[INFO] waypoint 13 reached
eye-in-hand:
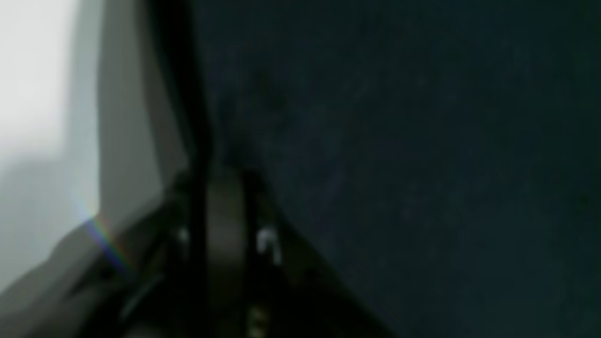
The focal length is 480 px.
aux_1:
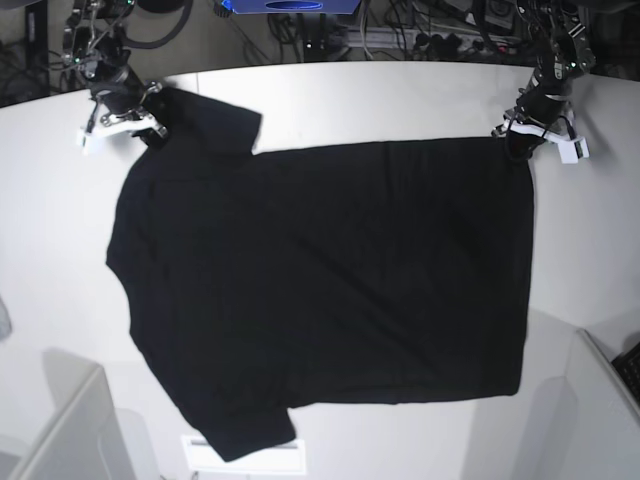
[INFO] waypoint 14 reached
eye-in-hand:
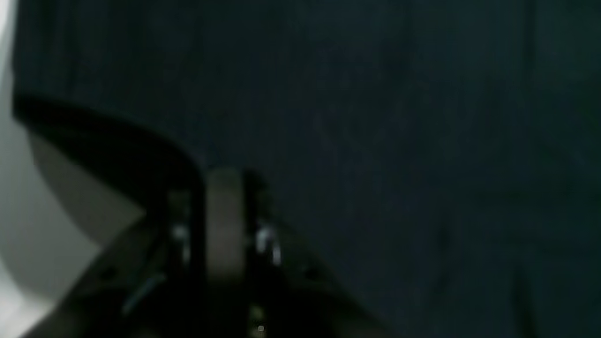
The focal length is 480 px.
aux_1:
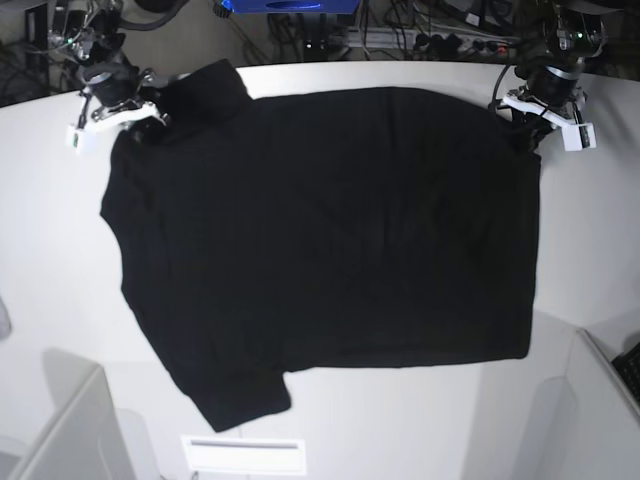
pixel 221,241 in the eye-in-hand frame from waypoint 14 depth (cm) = 9
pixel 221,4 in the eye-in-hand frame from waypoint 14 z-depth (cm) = 19
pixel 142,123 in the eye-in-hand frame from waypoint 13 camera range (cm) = 12
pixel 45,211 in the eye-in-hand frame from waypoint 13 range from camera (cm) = 10
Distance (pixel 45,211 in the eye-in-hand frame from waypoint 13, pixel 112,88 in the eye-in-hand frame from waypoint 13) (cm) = 3
